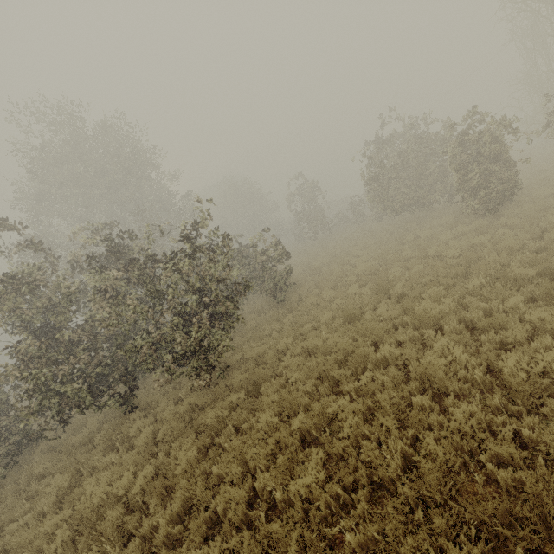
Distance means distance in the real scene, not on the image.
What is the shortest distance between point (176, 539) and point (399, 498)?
4.05 meters

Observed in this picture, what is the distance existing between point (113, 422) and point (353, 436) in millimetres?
8625

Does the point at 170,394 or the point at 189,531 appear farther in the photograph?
the point at 170,394

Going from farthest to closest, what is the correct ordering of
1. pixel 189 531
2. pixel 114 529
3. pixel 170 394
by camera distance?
pixel 170 394 > pixel 114 529 > pixel 189 531

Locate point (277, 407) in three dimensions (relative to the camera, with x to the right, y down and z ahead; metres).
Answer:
(0.01, 3.14, 6.67)

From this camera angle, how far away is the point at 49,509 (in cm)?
706

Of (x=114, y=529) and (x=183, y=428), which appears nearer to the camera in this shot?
(x=114, y=529)

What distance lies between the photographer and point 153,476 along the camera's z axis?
6.91 metres

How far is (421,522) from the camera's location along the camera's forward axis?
351cm

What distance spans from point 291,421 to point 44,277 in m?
8.76

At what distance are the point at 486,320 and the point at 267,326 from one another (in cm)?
795

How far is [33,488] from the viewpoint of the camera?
27.0 ft

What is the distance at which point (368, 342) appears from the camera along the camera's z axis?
7566 mm

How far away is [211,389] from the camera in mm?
9766

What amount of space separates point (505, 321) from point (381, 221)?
19.5 metres

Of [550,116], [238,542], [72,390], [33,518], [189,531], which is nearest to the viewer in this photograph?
[238,542]

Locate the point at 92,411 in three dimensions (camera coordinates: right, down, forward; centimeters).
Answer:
(-836, 609, 1253)

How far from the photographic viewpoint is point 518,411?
4.36 metres

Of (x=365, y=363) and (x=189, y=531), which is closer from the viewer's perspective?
(x=189, y=531)

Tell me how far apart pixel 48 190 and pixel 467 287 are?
25.8 m

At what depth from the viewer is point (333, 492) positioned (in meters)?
4.36

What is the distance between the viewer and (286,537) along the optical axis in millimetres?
3982

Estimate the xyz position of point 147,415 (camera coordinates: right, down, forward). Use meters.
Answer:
(-4.63, 4.94, 9.91)
